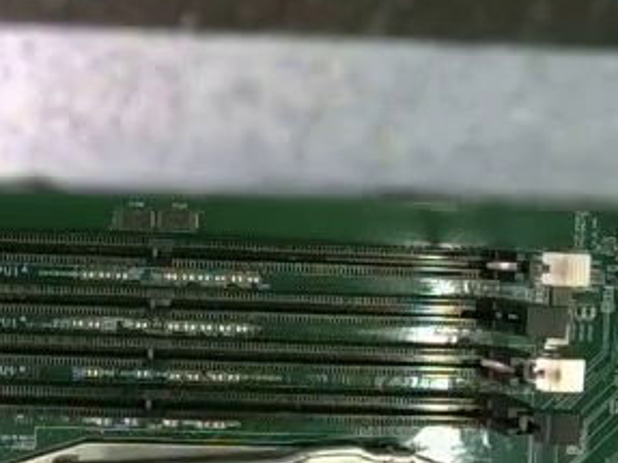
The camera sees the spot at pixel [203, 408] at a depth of 173 millimetres.
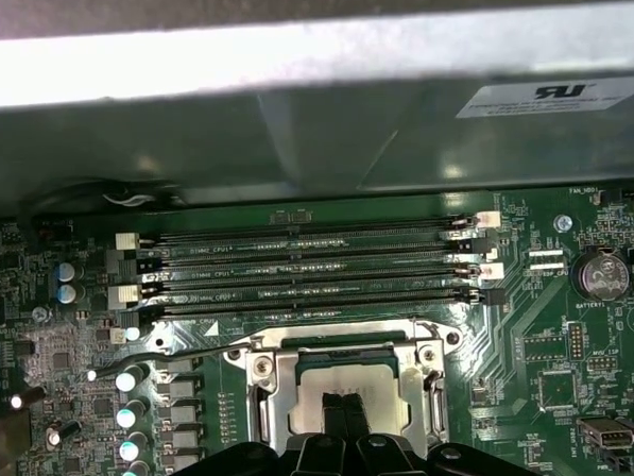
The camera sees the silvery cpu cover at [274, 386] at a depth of 174 millimetres.
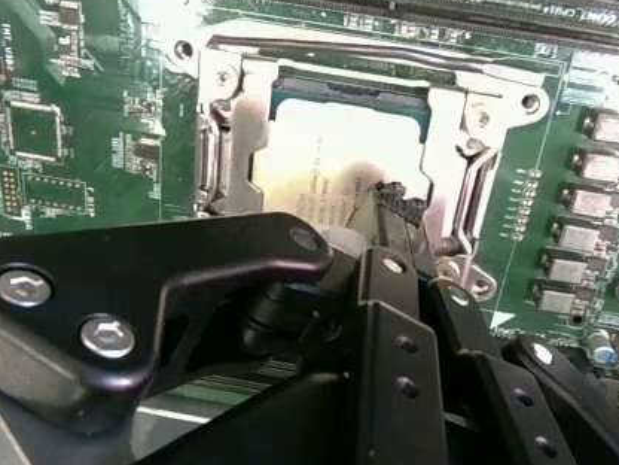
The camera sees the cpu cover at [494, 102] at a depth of 153 millimetres.
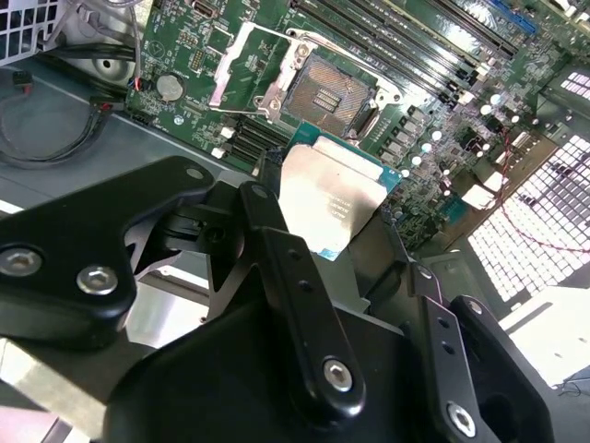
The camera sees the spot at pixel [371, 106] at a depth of 290 millimetres.
